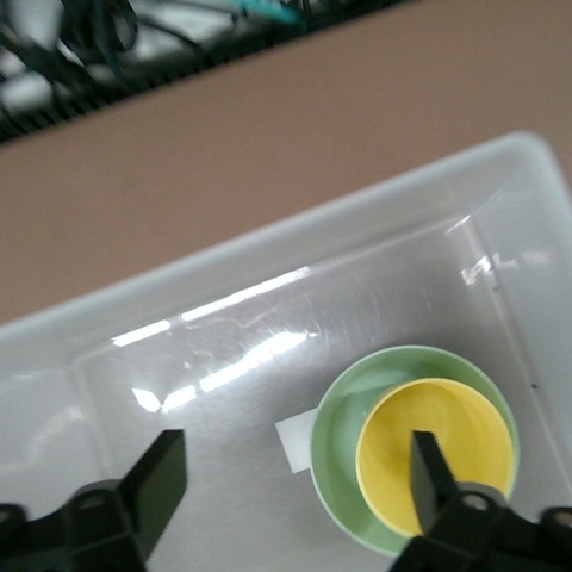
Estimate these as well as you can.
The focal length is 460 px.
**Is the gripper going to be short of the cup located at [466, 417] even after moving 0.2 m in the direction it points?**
no

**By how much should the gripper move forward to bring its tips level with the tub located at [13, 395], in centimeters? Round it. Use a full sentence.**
The forward offset of the tub located at [13, 395] from the gripper's fingertips along the approach axis is 10 cm.

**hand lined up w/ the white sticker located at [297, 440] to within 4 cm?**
no

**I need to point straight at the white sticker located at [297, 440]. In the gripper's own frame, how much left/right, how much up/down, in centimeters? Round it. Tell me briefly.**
Move the gripper 1 cm left and 5 cm down.

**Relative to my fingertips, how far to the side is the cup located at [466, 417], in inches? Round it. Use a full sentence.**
The lateral shift required before the jaws line up with the cup located at [466, 417] is 3 in right.

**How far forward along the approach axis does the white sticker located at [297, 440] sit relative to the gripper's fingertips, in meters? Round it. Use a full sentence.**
The approach-axis offset between the TCP and the white sticker located at [297, 440] is 0.14 m.

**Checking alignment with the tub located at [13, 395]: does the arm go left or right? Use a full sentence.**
Measured against the claw, the tub located at [13, 395] lies left.

